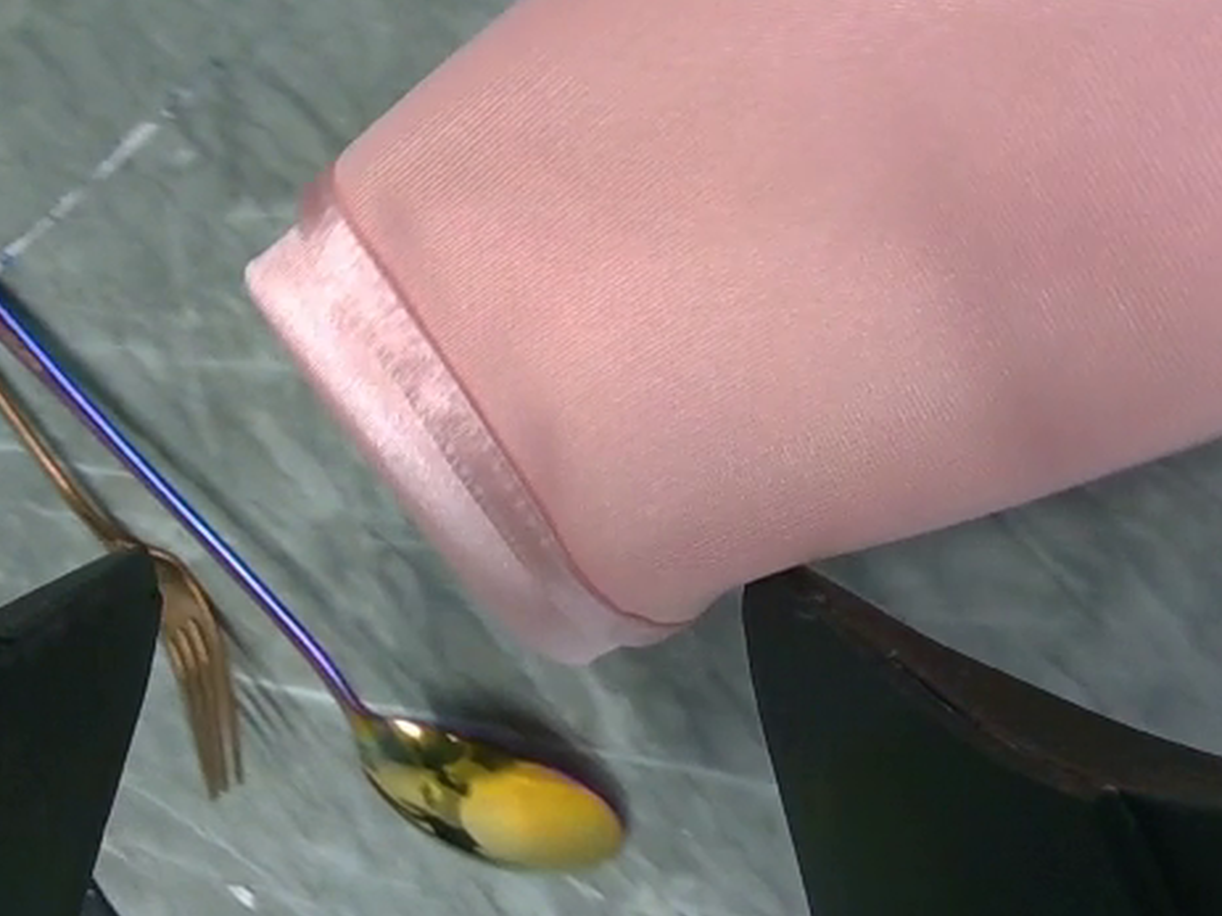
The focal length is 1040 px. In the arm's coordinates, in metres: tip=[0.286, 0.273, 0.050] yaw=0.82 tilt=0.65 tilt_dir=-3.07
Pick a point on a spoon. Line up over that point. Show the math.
Spoon: at (471, 787)
Going straight down, the gripper lands at: (444, 579)
Offset right in the picture ≈ -0.009 m, after correcting for the viewing angle (in raw pixels, the point is right of the landing spot)
Offset up in the picture ≈ -0.062 m
Picture right, in the arm's axes = (cos(yaw), sin(yaw)) = (cos(0.82), sin(0.82)) = (0.682, 0.731)
Picture up, in the arm's axes = (-sin(yaw), cos(yaw)) = (-0.731, 0.682)
Move = offset right × picture right + offset up × picture up = -0.009 × (0.682, 0.731) + (-0.062) × (-0.731, 0.682) = (0.039, -0.049) m
Target = tip + move = (0.286, 0.273) + (0.039, -0.049) = (0.325, 0.224) m
Distance to move = √(0.039² + (-0.049)²) = 0.063 m
Lined up before moving (within 0.02 m)? 0.063 ≥ 0.02, so no
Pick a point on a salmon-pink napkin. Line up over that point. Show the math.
Salmon-pink napkin: at (864, 212)
Going straight down, the gripper lands at: (444, 579)
Offset right in the picture ≈ 0.049 m
Offset up in the picture ≈ 0.056 m
Picture right, in the arm's axes = (cos(yaw), sin(yaw)) = (cos(0.82), sin(0.82)) = (0.682, 0.731)
Picture up, in the arm's axes = (-sin(yaw), cos(yaw)) = (-0.731, 0.682)
Move = offset right × picture right + offset up × picture up = 0.049 × (0.682, 0.731) + 0.056 × (-0.731, 0.682) = (-0.008, 0.074) m
Target = tip + move = (0.286, 0.273) + (-0.008, 0.074) = (0.278, 0.347) m
Distance to move = √((-0.008)² + 0.074²) = 0.074 m
Lined up before moving (within 0.02 m)? 0.074 ≥ 0.02, so no
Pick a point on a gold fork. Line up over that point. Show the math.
Gold fork: at (193, 642)
Going straight down, the gripper lands at: (444, 579)
Offset right in the picture ≈ -0.089 m
Offset up in the picture ≈ -0.063 m
Picture right, in the arm's axes = (cos(yaw), sin(yaw)) = (cos(0.82), sin(0.82)) = (0.682, 0.731)
Picture up, in the arm's axes = (-sin(yaw), cos(yaw)) = (-0.731, 0.682)
Move = offset right × picture right + offset up × picture up = -0.089 × (0.682, 0.731) + (-0.063) × (-0.731, 0.682) = (-0.015, -0.108) m
Target = tip + move = (0.286, 0.273) + (-0.015, -0.108) = (0.271, 0.165) m
Distance to move = √((-0.015)² + (-0.108)²) = 0.109 m
Lined up before moving (within 0.02 m)? 0.109 ≥ 0.02, so no
